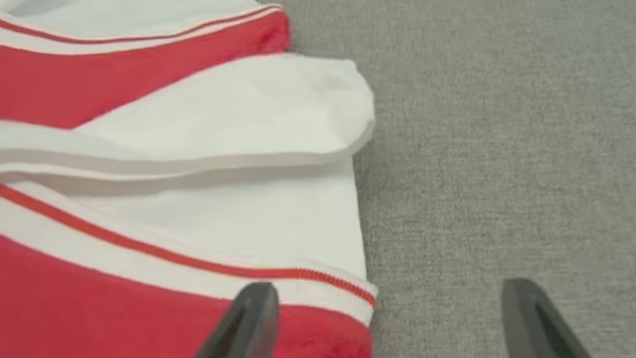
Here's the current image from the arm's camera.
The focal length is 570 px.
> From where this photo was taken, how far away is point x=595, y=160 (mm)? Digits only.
194
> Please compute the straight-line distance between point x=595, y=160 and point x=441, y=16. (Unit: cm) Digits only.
11.4
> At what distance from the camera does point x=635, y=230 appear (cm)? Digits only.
17.0
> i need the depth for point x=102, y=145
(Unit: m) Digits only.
0.189
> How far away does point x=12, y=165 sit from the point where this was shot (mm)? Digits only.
186
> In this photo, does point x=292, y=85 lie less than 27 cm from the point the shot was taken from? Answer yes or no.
yes
